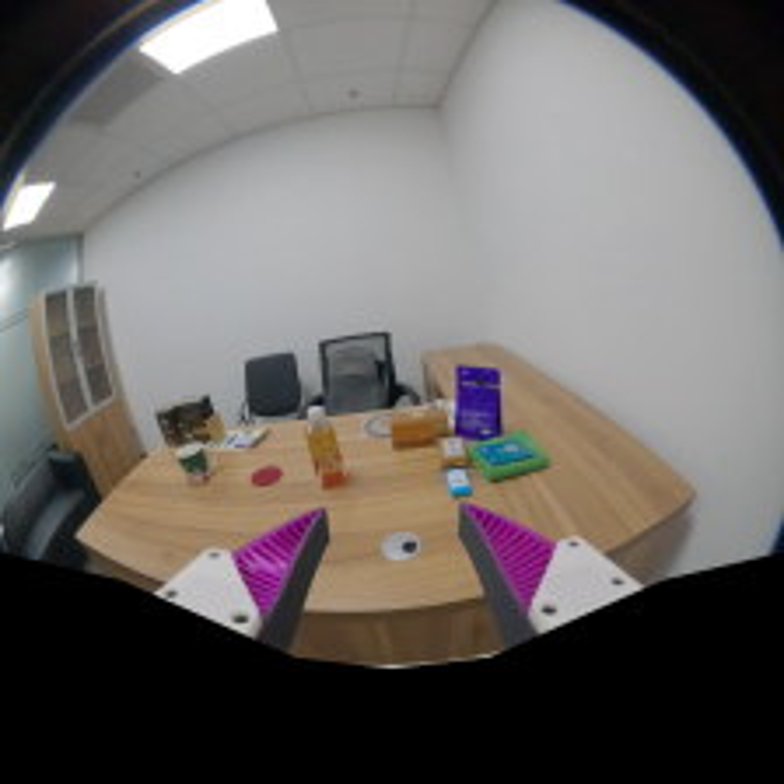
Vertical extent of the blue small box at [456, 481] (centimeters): 2.2
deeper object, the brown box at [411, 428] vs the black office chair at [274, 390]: black office chair
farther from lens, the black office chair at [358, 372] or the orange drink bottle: black office chair
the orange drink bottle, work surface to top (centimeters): 16.3
